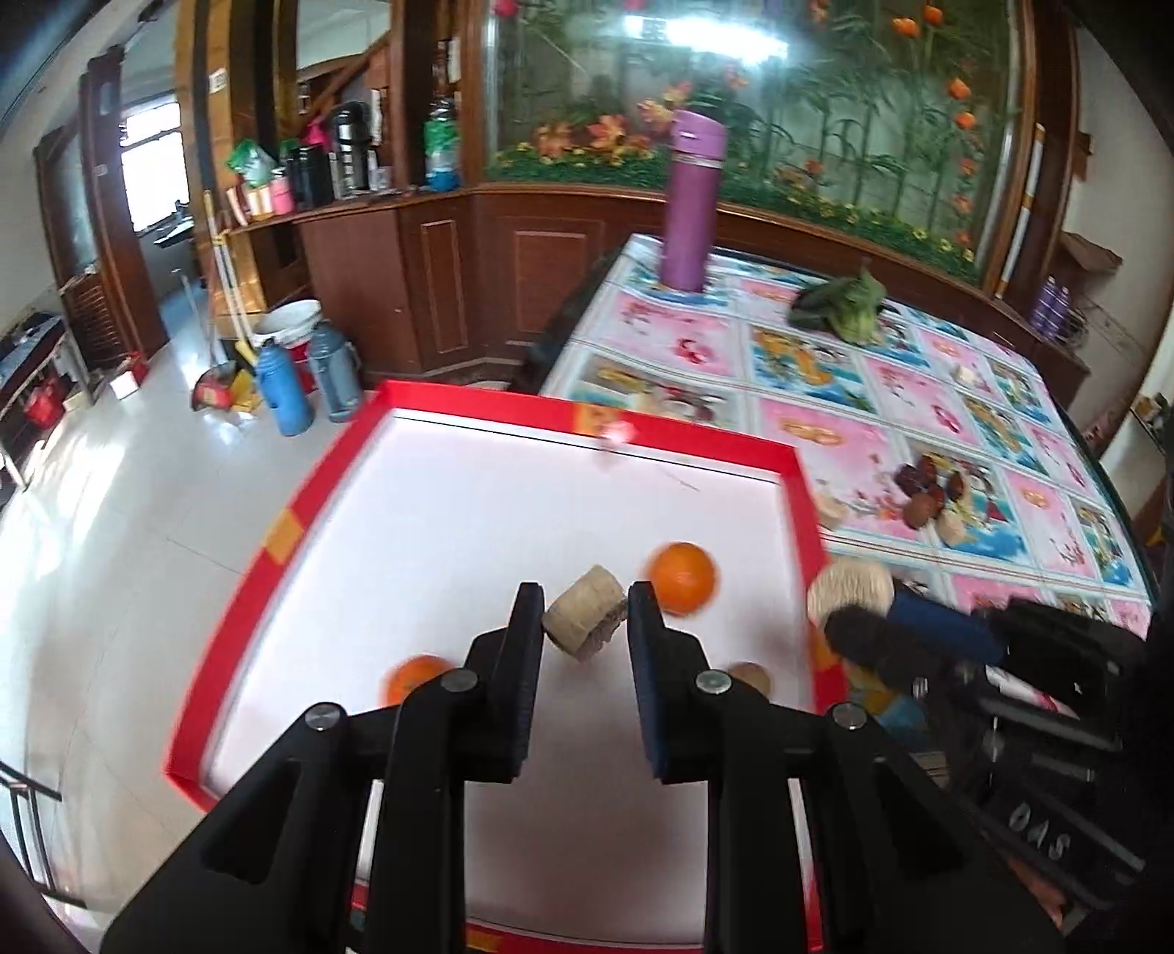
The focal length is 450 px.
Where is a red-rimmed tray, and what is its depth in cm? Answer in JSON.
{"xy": [470, 402], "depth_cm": 27.2}
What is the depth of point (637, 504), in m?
0.248
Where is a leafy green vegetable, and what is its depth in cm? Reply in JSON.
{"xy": [844, 305], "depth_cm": 42.1}
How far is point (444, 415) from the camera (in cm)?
27.8
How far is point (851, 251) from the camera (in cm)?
105.0
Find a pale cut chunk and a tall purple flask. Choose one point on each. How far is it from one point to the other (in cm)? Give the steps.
Pale cut chunk: pixel (585, 613), depth ≈ 11.0 cm
Tall purple flask: pixel (694, 199), depth ≈ 42.5 cm
Difference in the image plane ≈ 37.5 cm
Depth difference = 42.5 − 11.0 = 31.5 cm
Total distance = √(difference in the image plane² + depth difference²) = √(37.5² + 31.5²) = 49.0 cm
